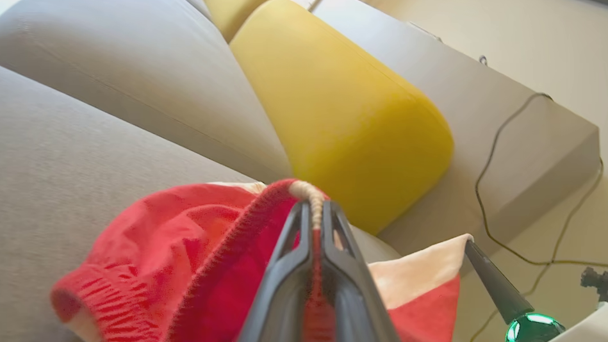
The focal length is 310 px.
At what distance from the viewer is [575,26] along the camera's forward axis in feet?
3.450

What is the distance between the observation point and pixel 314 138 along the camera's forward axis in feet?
2.726

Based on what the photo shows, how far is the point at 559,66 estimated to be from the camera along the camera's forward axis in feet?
3.410

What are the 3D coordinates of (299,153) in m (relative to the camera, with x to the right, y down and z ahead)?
(-0.011, -0.047, 0.845)

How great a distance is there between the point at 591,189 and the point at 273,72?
105.3 cm

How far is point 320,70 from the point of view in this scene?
946mm

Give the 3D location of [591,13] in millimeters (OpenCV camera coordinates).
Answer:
(1000, -552, 1033)

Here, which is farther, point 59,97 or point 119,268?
point 59,97

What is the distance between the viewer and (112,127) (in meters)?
0.326

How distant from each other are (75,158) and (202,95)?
1.306ft

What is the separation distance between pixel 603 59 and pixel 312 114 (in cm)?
96.6

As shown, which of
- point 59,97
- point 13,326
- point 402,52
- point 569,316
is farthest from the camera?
point 402,52

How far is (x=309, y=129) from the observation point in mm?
861

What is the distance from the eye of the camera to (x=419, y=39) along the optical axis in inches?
45.51

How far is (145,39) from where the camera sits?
640mm

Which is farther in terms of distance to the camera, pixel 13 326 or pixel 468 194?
pixel 468 194

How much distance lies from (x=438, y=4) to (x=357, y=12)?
16.17 inches

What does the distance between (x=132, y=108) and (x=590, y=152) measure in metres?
1.009

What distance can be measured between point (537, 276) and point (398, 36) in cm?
97.3

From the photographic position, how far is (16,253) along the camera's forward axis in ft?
0.552

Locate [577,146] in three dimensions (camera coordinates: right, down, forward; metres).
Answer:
(0.638, -0.057, 0.695)

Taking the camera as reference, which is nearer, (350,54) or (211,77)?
(211,77)

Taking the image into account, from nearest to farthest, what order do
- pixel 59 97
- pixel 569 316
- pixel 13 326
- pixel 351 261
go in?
pixel 351 261 → pixel 13 326 → pixel 59 97 → pixel 569 316
